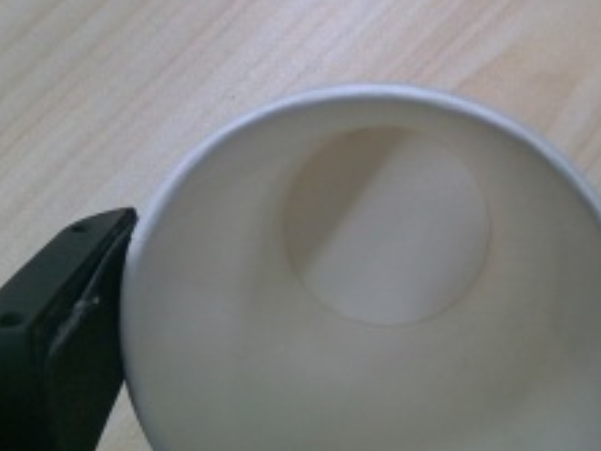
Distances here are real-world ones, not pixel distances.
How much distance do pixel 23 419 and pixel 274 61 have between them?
4.99 inches

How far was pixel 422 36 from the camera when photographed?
0.169m

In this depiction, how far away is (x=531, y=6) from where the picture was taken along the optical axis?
6.64 inches

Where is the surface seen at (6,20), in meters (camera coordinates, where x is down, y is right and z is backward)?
(-0.061, -0.087, -0.172)

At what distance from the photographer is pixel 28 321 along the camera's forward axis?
0.065 meters

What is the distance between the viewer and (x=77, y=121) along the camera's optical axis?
0.171 m

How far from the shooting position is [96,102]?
171 mm

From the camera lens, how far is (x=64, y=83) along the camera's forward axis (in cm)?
17.1

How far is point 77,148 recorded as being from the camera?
170 mm

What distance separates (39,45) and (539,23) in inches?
5.73

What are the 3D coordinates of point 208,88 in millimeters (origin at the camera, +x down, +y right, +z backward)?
(-40, -26, -170)

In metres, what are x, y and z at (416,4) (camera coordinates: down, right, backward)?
(-0.064, 0.034, -0.169)

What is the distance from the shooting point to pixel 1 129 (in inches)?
6.74

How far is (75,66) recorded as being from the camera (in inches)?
6.74
